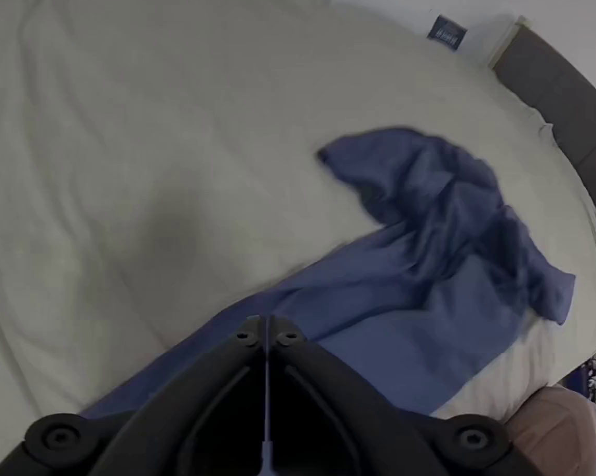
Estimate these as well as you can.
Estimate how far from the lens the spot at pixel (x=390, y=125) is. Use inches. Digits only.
16.2
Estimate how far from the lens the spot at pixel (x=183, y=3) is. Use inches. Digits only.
15.9
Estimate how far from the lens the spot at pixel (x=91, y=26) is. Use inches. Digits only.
11.3
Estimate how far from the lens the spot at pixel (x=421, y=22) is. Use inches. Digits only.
36.2
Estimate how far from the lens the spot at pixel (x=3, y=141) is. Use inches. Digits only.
7.1
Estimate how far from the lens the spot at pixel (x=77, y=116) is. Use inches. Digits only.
8.9
